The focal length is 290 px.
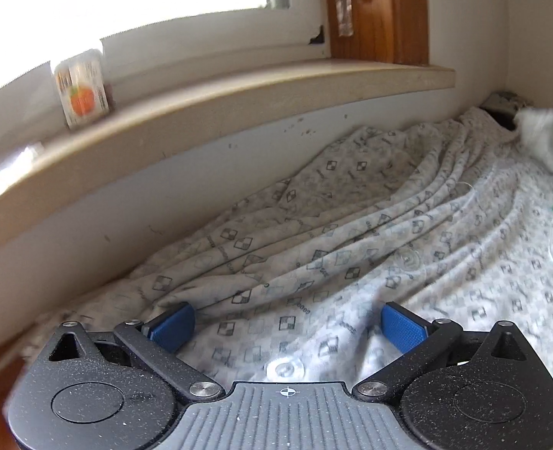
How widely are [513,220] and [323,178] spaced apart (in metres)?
0.177

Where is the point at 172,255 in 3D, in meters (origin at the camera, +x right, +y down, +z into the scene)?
(-0.067, 0.019, 0.177)

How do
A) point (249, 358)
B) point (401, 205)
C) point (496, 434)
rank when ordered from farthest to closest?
1. point (401, 205)
2. point (249, 358)
3. point (496, 434)

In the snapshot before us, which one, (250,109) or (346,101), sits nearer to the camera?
(250,109)

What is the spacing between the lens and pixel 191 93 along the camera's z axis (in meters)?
0.177

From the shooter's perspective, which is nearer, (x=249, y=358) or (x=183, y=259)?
(x=249, y=358)

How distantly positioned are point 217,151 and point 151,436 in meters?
0.197

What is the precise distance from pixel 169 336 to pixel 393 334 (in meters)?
0.101

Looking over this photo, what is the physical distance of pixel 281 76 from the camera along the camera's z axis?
0.633 feet

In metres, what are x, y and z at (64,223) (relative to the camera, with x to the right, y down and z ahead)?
(-0.144, -0.002, 0.157)

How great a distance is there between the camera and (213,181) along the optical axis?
22.0cm

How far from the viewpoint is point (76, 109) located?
0.538 ft

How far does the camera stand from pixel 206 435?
1.70 inches

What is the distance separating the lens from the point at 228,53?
27.1cm

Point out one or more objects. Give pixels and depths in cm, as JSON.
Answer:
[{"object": "patterned garment", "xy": [320, 249], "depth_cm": 17.7}, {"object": "small carton", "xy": [81, 88], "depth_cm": 15.9}, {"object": "windowsill", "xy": [244, 96], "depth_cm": 16.8}]

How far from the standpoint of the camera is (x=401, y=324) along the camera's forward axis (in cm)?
11.2

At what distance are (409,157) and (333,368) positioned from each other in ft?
0.759

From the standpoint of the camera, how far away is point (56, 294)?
0.168 m
